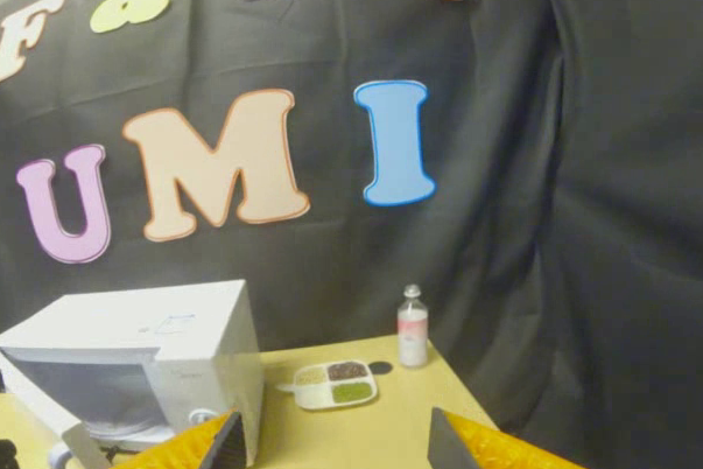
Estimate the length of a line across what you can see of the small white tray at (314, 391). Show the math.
Real span ≈ 17.8 cm
Edges: (285, 391), (373, 380)
Span in pixels = √((373 − 285)² + (391 − 380)²) = 89 px
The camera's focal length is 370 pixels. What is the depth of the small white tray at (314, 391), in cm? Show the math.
Distance from the camera = focal length × real span ÷ span in pixels = 370 × 17.8 ÷ 89 = 74.0 cm
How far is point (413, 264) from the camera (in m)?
0.831
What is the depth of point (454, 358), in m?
0.935
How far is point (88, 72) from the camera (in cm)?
61.2
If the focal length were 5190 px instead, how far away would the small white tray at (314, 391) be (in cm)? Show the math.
Distance from the camera = focal length × real span ÷ span in pixels = 5190 × 17.8 ÷ 89 = 1038.0 cm
